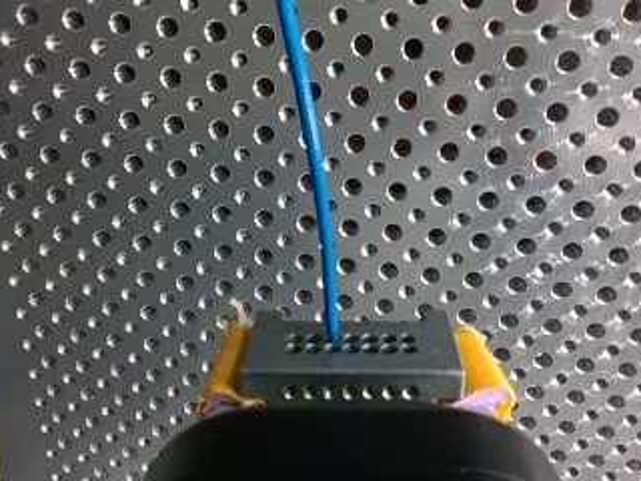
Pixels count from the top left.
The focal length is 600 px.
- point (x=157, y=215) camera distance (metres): 0.290
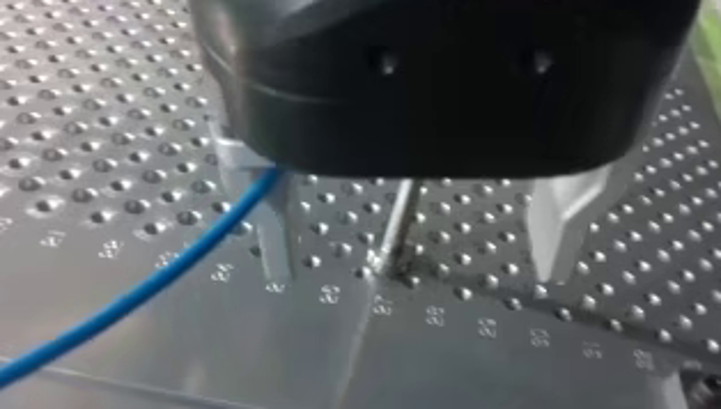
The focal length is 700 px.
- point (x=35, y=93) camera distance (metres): 0.314
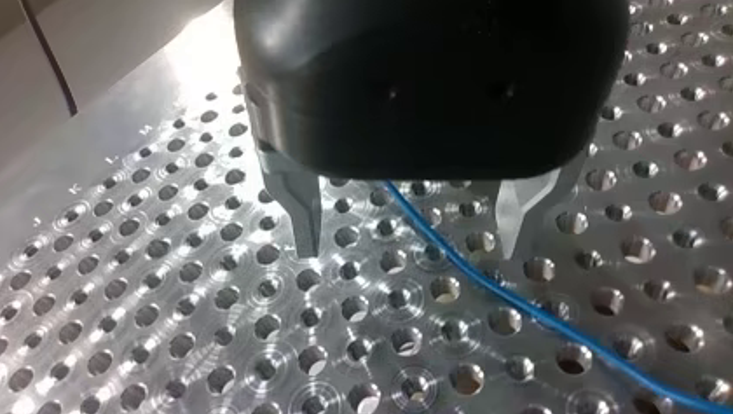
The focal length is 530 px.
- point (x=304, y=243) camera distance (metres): 0.163
